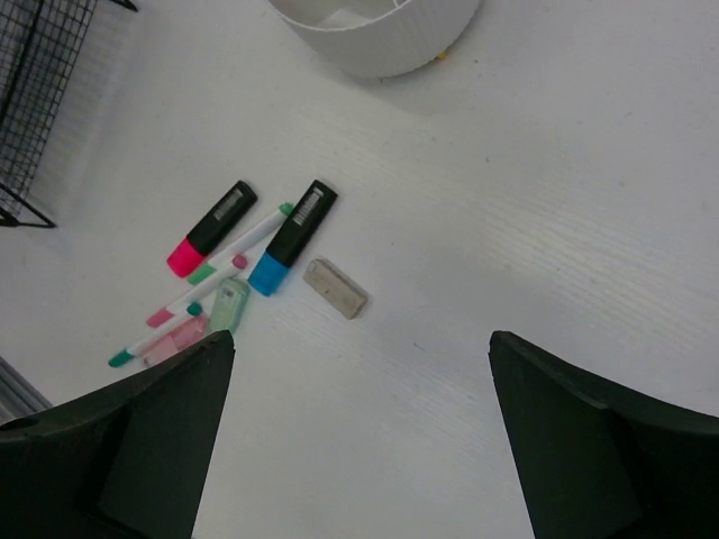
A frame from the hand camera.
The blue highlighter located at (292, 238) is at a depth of 35.8cm.
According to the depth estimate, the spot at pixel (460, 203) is 32.6cm from the camera.
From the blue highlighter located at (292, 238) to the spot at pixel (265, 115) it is 11.6cm.
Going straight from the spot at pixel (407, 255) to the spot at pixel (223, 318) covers 17.3cm.
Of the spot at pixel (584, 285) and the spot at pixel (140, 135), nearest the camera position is the spot at pixel (584, 285).
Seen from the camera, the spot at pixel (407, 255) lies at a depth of 34.0cm.
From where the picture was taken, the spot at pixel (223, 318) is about 38.7cm away.
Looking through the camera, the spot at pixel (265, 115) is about 38.4cm away.
